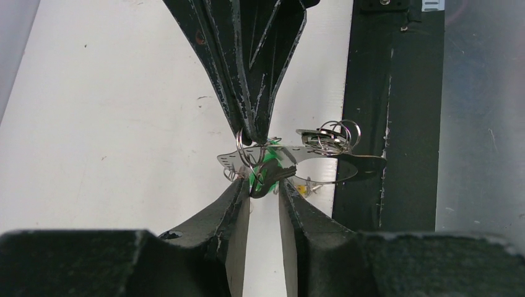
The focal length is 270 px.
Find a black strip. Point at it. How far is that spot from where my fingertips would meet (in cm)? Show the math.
Where the fingertips would meet: at (263, 183), depth: about 14.9 cm
Black strip: at (394, 71), depth: about 39.1 cm
Ahead = object depth - fingertip depth = 39.1 - 14.9 = 24.2 cm
Right of the fingertips: about 18.9 cm
Down from the fingertips: about -13.4 cm
Distance = sqrt(ahead^2 + right^2 + down^2) = sqrt(24.2^2 + 18.9^2 + (-13.4)^2) = 33.5 cm
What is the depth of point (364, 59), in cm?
40.4
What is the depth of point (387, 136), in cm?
37.7
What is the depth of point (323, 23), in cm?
43.0
